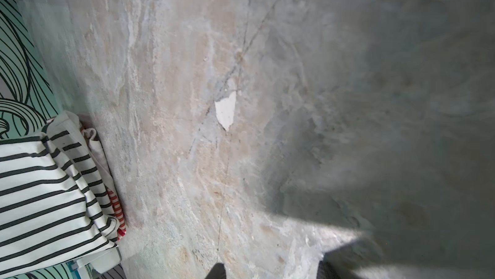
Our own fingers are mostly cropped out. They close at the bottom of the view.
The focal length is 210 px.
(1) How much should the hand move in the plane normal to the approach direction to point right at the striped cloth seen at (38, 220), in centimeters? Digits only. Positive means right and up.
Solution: [-30.3, -10.9]
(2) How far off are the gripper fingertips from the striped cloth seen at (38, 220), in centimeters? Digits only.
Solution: 35.6
